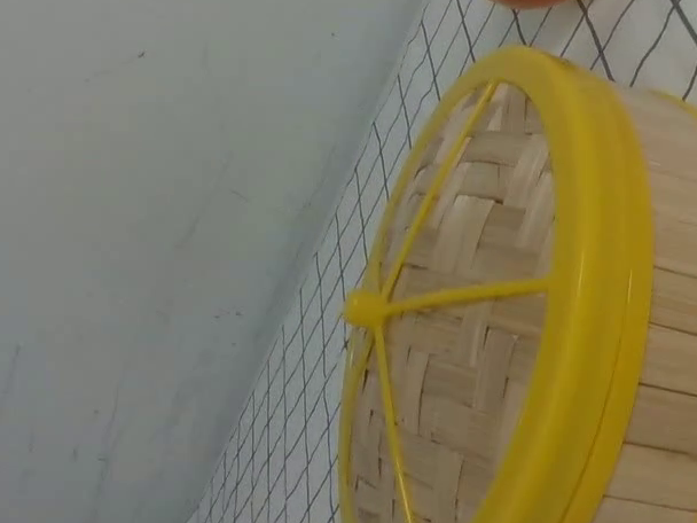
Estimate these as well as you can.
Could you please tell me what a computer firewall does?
It filters network traffic.
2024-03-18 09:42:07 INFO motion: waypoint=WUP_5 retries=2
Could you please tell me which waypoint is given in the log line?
WUP_5
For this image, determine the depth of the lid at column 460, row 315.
364 millimeters
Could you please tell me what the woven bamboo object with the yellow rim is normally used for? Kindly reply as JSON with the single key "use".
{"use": "steaming food"}
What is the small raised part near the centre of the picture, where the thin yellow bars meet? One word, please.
Knob
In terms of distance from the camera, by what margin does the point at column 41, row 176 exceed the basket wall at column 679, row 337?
546 millimeters
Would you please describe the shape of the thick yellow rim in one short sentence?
The yellow rim is round, like a ring.
